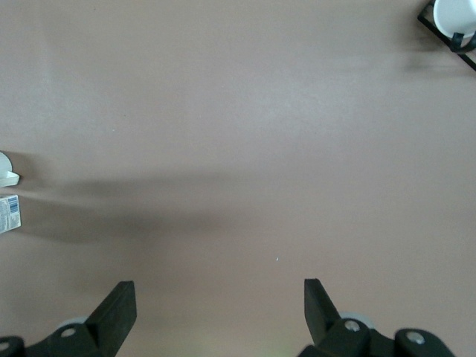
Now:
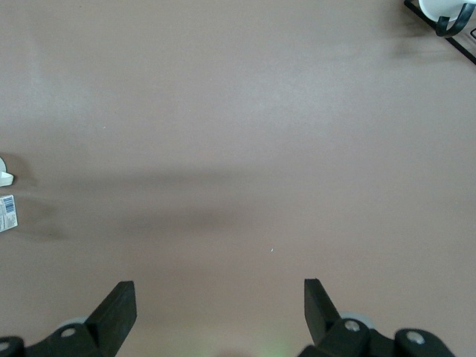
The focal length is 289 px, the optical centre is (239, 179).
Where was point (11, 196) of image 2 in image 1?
[16, 196]
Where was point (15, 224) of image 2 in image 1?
[19, 225]
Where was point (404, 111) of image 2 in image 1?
[415, 124]
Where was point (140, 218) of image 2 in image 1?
[146, 222]
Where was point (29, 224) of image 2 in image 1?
[33, 224]
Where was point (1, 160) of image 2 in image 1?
[8, 159]
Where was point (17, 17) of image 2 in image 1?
[31, 18]
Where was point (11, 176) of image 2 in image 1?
[17, 176]
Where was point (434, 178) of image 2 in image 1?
[442, 192]
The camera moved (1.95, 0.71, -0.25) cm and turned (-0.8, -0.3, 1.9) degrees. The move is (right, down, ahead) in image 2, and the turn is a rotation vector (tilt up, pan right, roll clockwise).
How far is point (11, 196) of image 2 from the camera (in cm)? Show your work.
In image 1: (16, 196)
Lens distortion: small
With the camera's turn undone = (16, 196) rotated by (0.8, 0.3, -1.9) degrees = (19, 199)
Disparity in x = 19 - 11 = 8 px, too small to triangulate
Depth by eye ≈ 62.1 cm
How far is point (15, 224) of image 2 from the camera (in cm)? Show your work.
In image 1: (19, 225)
Lens distortion: small
With the camera's turn undone = (19, 225) rotated by (0.8, 0.3, -1.9) degrees = (23, 228)
Disparity in x = 23 - 15 = 8 px, too small to triangulate
Depth by eye ≈ 63.4 cm
